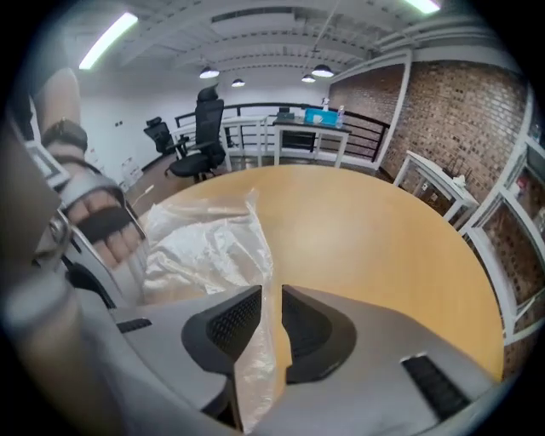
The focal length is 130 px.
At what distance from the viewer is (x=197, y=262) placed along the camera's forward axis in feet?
0.484

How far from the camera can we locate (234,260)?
0.153 metres

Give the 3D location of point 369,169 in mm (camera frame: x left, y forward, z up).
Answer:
(-1905, 2137, 1020)

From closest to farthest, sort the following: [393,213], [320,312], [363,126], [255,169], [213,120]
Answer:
[320,312] → [393,213] → [255,169] → [213,120] → [363,126]

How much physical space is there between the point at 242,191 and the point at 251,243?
0.128 m

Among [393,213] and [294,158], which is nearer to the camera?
[393,213]

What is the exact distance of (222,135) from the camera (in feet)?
4.940

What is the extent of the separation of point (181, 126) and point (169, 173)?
1.081 m

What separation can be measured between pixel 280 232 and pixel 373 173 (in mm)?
2776

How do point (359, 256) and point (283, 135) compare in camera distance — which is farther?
point (283, 135)

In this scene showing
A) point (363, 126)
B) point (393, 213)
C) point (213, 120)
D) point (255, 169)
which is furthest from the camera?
point (363, 126)

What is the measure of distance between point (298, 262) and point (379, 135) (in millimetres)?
3176

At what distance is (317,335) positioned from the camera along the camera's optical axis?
0.064 m

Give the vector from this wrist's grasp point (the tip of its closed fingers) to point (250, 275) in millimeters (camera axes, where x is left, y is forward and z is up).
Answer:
(21, 35, -12)

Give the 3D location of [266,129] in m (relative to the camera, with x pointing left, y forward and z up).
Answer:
(0.145, 1.947, 1.573)

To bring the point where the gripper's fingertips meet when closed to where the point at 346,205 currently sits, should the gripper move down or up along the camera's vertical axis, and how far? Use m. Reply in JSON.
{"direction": "up", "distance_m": 0.080}

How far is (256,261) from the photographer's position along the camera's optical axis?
0.153 meters

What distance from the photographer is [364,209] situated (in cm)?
22.1

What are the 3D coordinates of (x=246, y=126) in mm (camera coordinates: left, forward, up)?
(520, 2050, 1737)

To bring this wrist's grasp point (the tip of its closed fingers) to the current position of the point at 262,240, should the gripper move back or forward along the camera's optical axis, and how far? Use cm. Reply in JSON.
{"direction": "forward", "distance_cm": 6.8}

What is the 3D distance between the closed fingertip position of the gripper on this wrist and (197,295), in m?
0.089

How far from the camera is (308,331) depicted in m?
0.069

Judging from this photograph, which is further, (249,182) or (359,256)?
(249,182)

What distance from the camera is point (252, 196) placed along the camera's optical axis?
0.799ft

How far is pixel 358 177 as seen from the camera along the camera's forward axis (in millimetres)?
311

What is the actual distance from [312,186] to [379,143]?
2983 millimetres

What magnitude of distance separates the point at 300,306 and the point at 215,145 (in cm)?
142.1
